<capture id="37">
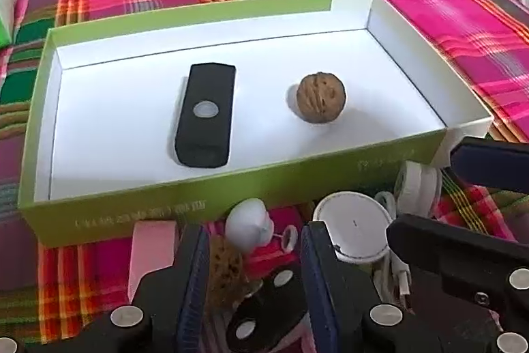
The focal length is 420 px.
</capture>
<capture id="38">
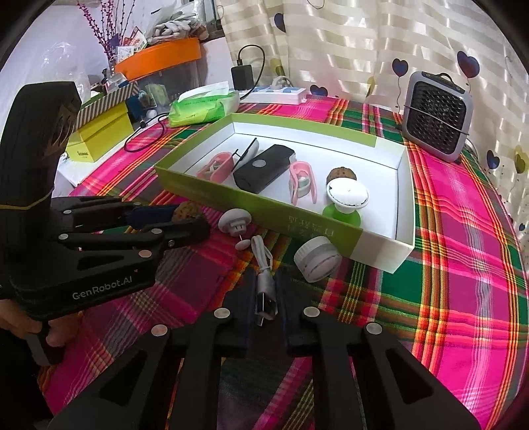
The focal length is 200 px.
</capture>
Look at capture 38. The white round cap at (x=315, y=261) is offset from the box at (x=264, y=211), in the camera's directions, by 30 mm right, 30 mm down and 30 mm back.
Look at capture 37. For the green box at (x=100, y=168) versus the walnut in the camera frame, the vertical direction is down.
